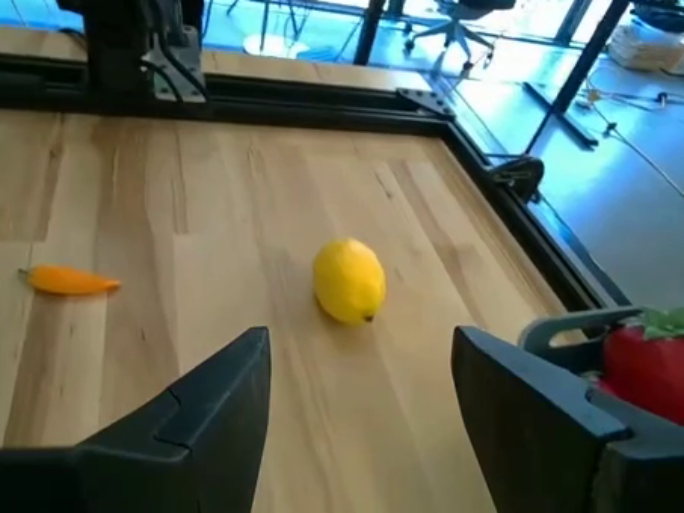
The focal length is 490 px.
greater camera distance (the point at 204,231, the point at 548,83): The point at 548,83.
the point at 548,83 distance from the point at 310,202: 359.4 cm.
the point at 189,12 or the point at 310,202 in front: The point at 310,202.
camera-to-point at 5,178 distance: 37.4 cm.
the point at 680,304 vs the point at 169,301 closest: The point at 169,301.
